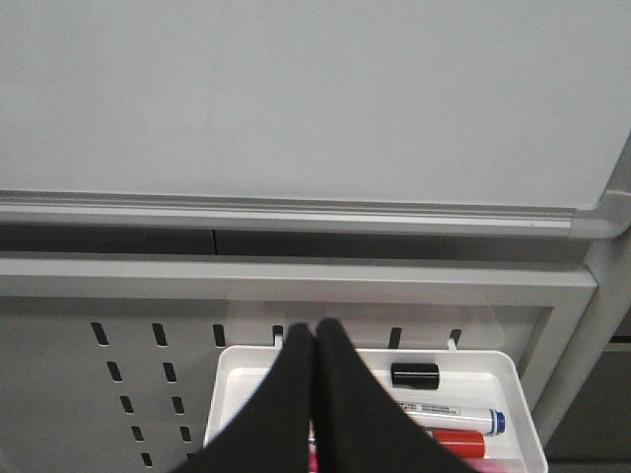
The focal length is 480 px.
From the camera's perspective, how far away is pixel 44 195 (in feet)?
0.834

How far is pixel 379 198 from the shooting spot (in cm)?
26.7

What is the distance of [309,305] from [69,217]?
6.01 inches

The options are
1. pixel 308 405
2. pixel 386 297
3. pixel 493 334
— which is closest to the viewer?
pixel 308 405

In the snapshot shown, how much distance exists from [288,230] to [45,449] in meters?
0.334

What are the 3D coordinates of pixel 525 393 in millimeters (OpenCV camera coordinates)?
(157, 127, 370)

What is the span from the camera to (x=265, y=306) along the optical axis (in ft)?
1.079

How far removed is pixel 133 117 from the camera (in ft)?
0.754

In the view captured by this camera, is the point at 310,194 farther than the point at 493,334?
No

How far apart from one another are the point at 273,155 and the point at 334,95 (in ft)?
0.144

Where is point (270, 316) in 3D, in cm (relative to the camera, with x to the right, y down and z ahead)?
(-3.4, 6.3, 33.4)

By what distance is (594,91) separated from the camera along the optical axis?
23.3cm

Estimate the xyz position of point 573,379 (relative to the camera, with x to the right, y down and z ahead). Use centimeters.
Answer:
(18.4, 11.1, 35.4)

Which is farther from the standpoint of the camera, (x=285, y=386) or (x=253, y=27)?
(x=253, y=27)

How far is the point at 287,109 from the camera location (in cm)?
23.1

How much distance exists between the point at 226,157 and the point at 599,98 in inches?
7.29

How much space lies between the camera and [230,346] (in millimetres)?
333

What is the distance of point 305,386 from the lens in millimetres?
83

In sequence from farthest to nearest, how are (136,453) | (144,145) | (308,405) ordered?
(136,453) → (144,145) → (308,405)

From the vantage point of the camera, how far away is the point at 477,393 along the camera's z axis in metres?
0.323

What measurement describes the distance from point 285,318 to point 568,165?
19.7cm

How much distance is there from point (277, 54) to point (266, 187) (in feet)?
0.232

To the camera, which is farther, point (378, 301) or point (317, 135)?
point (378, 301)
